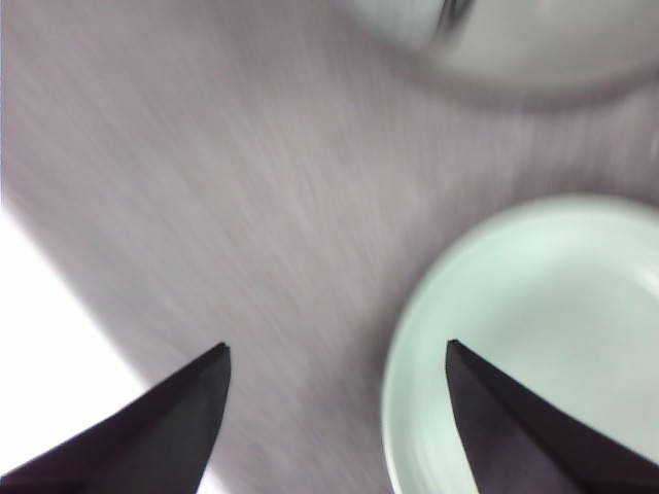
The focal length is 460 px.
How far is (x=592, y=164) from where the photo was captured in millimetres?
253

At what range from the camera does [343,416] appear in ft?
0.771

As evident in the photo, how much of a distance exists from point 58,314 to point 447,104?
0.747 ft

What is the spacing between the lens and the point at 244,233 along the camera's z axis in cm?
24.1

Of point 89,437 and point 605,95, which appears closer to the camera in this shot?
point 89,437

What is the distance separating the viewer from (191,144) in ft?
0.797

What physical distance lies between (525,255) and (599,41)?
0.100 metres

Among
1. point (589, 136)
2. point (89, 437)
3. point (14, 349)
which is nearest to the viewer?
point (89, 437)

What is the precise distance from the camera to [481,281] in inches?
9.11

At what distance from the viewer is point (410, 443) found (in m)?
0.223

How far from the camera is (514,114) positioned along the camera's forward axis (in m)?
0.252

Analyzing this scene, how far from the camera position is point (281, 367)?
236 mm

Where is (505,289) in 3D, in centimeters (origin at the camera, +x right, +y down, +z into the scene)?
(8.4, 2.2, 23.5)

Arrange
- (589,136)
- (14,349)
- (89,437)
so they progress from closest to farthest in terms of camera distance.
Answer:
1. (89,437)
2. (14,349)
3. (589,136)

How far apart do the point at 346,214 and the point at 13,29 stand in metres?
0.198

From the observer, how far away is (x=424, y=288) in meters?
0.218

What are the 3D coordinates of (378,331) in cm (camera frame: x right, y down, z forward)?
(2.0, 4.4, 23.9)

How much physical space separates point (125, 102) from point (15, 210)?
0.077 m

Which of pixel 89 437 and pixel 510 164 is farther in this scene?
pixel 510 164

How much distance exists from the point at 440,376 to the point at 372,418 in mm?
40

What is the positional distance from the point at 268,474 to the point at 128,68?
0.718ft

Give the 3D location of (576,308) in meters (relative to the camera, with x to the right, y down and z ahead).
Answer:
(0.120, 0.032, 0.237)
